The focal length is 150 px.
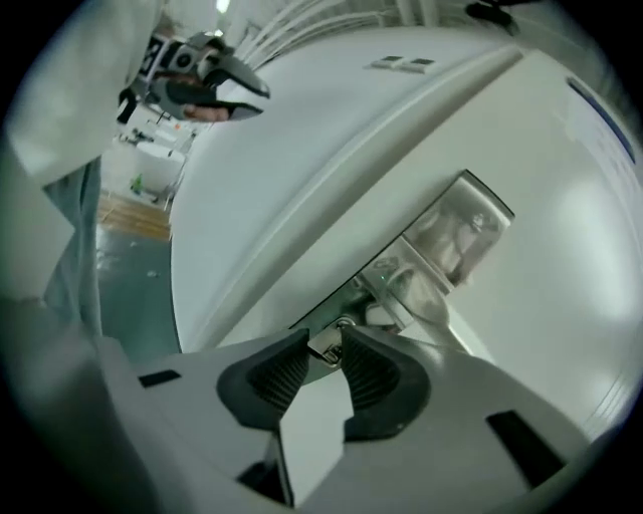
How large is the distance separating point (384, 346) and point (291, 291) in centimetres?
14.2

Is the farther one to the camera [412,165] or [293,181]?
[293,181]

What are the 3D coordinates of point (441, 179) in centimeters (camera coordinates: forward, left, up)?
(12.9, -12.7, 8.1)

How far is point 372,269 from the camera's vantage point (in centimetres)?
15.0

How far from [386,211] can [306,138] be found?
28.8cm

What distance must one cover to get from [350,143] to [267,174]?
0.204 m

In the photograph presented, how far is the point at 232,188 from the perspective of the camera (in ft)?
1.175

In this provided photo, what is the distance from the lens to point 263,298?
215 mm

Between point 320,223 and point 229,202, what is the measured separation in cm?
29.9

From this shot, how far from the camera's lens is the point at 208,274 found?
400mm

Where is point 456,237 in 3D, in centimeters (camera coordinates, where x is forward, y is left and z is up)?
(11.6, -12.6, 1.6)

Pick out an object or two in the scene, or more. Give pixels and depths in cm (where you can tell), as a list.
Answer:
- shiny metal lock (382,287)
- white door (563,300)
- small silver key (327,347)
- door handle (446,247): 11.9 cm

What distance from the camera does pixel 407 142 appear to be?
0.571 feet

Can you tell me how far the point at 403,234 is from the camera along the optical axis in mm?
140

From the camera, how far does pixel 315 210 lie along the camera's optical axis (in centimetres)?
23.4

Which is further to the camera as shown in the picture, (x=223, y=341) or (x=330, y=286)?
(x=223, y=341)

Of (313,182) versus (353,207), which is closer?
(353,207)

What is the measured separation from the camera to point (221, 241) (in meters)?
0.376
